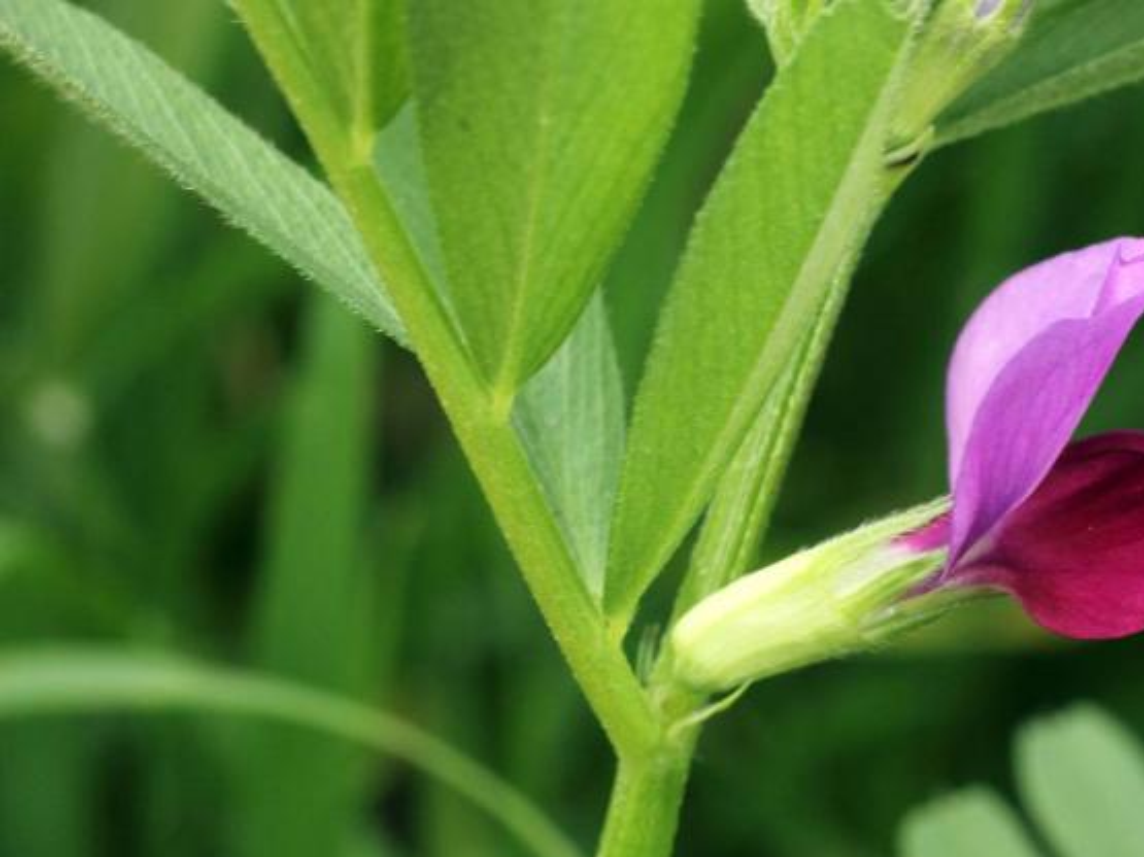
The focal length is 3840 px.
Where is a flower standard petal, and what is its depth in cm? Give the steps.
Pixel: (1037, 375)
Endpoints: (951, 557), (1120, 240)
Size in pixels = √((1120 - 951)² + (557 - 240)²) = 359 px
Real size ≈ 1.4 cm
Depth = focal length · real size / size in pixels = 3840 · 1.4 / 359 = 15.0 cm
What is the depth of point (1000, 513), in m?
0.148
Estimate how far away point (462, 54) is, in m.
0.134
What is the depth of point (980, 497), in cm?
14.6
